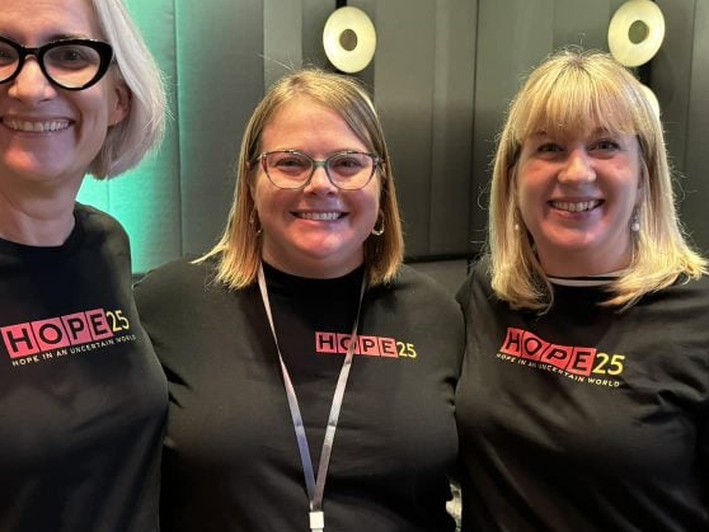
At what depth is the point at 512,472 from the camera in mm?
1288

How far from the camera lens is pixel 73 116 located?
3.84 ft

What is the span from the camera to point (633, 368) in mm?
1265

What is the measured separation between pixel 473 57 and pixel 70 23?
5.56 m

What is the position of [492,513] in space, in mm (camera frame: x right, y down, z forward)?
(210, 378, 1319)

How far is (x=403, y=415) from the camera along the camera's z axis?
1.32m

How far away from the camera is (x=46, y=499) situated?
3.58ft

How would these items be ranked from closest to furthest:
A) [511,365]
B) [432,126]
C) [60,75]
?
[60,75]
[511,365]
[432,126]

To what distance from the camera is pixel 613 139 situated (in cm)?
134

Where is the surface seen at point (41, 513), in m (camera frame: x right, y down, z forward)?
(-0.40, 0.31, 1.09)

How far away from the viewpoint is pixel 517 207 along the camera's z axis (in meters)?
1.47

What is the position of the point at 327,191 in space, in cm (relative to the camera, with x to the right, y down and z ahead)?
(-4, -12, 136)

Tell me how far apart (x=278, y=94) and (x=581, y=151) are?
1.62ft

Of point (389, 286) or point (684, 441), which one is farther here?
point (389, 286)

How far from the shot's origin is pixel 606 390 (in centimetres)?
126

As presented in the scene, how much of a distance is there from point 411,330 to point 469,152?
522 cm

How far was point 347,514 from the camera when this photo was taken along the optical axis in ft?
4.13

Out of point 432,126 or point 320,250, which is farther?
point 432,126

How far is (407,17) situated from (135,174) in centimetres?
227

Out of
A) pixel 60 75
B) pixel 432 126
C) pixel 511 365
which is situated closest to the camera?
pixel 60 75

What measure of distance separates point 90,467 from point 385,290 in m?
0.57

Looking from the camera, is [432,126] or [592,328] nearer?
[592,328]

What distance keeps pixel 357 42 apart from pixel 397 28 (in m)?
0.44
